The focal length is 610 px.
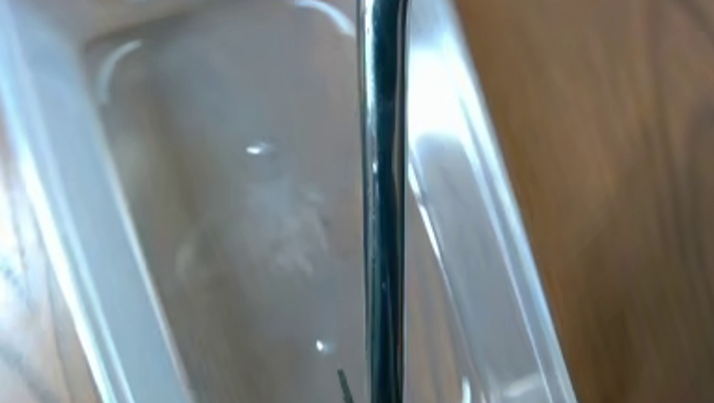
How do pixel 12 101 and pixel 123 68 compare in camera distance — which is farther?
pixel 123 68

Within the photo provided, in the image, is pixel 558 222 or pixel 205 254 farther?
pixel 558 222

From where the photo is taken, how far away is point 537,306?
264 mm

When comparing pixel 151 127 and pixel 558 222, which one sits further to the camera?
pixel 558 222

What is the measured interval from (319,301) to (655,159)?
23.9cm

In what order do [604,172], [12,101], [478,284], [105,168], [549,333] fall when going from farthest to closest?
[604,172] → [478,284] → [105,168] → [549,333] → [12,101]

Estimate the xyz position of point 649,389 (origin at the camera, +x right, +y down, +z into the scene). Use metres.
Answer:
(0.190, 0.121, 0.376)

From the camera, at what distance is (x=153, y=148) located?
344mm

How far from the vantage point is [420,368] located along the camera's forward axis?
13.85 inches

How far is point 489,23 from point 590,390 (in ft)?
0.789

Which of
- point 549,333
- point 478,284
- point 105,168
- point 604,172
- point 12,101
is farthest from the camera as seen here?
point 604,172

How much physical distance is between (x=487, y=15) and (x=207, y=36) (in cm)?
17.1

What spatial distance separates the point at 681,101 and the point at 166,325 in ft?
1.170

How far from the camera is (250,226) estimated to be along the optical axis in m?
0.347

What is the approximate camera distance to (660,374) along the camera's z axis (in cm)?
37.8

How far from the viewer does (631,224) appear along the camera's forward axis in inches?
15.20

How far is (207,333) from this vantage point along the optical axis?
33.8 cm

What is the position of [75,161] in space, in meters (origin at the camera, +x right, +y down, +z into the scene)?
(-0.154, -0.021, 0.338)

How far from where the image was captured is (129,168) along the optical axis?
34.1cm

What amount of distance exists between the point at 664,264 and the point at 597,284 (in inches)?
1.99

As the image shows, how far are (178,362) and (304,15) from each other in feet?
0.697

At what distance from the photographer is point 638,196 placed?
0.389 metres

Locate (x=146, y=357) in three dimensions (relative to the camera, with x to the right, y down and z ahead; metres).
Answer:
(-0.116, 0.086, 0.331)
